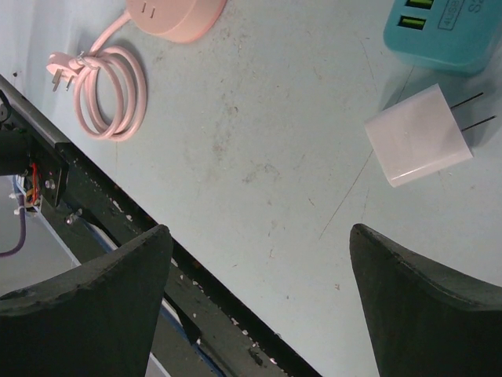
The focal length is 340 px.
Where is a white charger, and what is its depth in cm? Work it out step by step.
Position in the image: (418, 135)
Opposite edges: (399, 102), (432, 172)
Size in the image = sqrt((432 - 399)**2 + (172 - 102)**2) = 77 px
Physical size ~ 4.0 cm
Depth = focal length * physical size / size in the image = 340 * 4.0 / 77 = 17.7 cm
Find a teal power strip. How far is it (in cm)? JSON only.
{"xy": [451, 31], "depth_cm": 15.6}
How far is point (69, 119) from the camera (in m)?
0.422
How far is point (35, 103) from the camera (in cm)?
47.0
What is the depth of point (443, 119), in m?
0.166
